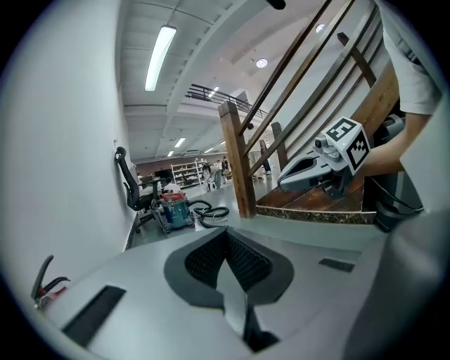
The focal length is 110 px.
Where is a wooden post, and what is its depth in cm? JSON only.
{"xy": [230, 120], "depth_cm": 102.3}
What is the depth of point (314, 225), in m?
0.694
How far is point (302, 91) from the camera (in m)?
1.474
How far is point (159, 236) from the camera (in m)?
1.017
